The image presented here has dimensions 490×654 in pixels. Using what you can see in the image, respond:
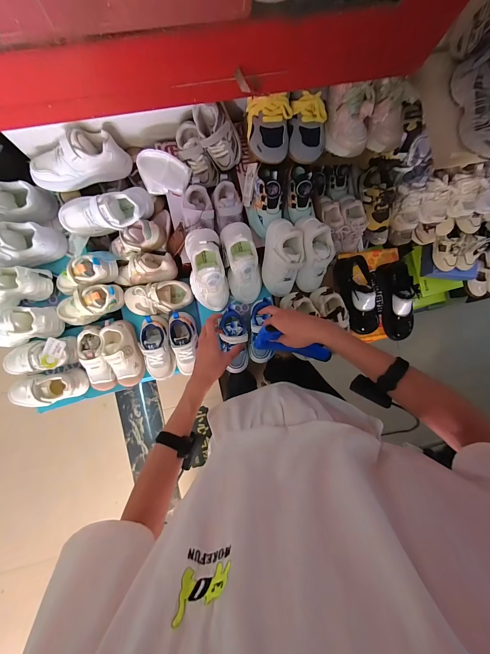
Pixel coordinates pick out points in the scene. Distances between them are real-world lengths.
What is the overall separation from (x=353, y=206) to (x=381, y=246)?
49.0 cm

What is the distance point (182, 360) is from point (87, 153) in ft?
1.652

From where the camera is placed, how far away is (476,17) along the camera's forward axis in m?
0.452

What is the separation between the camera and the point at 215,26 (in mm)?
248

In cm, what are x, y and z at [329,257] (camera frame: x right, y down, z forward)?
(19.5, -16.0, 61.9)

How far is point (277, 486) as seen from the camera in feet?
1.008

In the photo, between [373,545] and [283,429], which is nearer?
[373,545]

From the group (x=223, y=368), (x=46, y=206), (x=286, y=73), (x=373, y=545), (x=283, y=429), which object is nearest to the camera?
(x=373, y=545)

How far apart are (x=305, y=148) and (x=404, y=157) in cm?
35.2

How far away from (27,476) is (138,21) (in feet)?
7.739

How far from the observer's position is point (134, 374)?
2.258 feet

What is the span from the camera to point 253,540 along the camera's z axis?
0.774ft

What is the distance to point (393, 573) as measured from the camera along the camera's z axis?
7.72 inches

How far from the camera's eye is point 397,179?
2.542 feet

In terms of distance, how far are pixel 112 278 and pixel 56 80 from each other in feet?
1.511

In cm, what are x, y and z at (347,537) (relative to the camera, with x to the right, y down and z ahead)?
(9.0, 18.5, 23.3)

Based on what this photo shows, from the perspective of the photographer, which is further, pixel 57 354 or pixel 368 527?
pixel 57 354

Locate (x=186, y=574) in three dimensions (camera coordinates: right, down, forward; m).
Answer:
(-0.049, 0.206, 0.220)

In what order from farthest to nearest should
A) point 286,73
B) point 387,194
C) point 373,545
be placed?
point 387,194 > point 286,73 > point 373,545

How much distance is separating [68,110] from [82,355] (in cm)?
52.1

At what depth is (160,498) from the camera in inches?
16.53

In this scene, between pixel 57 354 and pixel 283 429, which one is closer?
pixel 283 429

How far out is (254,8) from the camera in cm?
23.9
